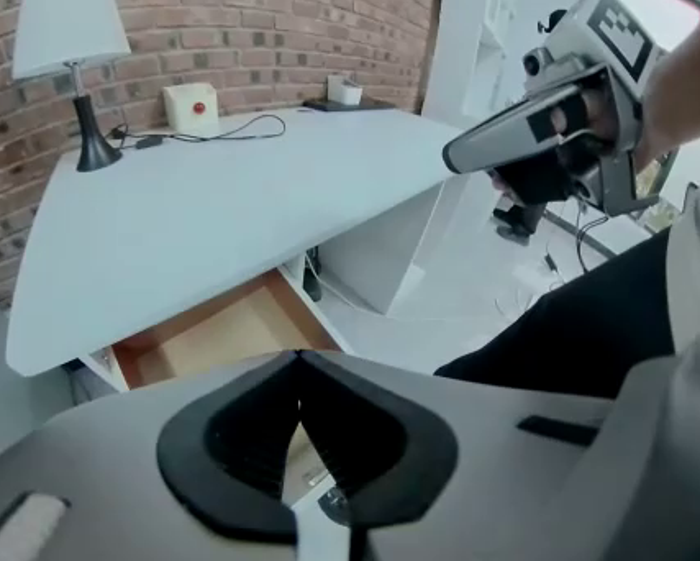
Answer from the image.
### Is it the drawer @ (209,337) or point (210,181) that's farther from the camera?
The drawer @ (209,337).

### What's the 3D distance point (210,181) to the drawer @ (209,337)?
26.7 cm.

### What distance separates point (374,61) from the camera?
88.1 cm.

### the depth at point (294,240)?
24.8 cm.

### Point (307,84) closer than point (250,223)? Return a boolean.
False

